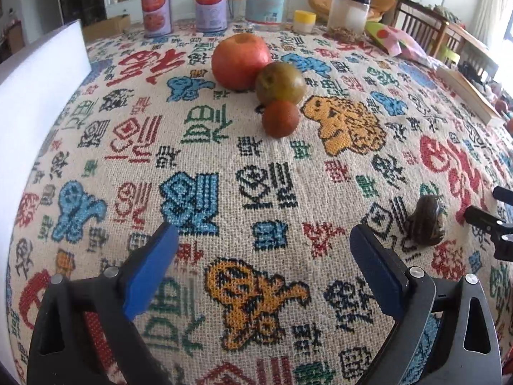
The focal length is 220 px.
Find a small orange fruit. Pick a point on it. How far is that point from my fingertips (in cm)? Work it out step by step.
Where the fingertips would meet: pixel (262, 221), depth ~ 13.1 cm
Small orange fruit: pixel (281, 119), depth ~ 17.2 cm
Ahead = object depth - fingertip depth = 17.2 - 13.1 = 4.1 cm
Right of the fingertips ~ 1.4 cm
Down from the fingertips ~ -7.0 cm
Total distance = sqrt(ahead**2 + right**2 + down**2) = sqrt(4.1**2 + 1.4**2 + (-7.0)**2) = 8.2 cm
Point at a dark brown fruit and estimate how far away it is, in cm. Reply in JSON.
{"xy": [427, 220], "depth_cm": 11.9}
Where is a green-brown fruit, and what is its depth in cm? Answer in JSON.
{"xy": [281, 83], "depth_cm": 18.6}
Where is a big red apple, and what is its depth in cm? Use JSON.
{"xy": [240, 61], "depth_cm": 19.8}
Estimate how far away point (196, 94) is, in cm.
22.4
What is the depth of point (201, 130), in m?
0.189
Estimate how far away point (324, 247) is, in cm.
13.1
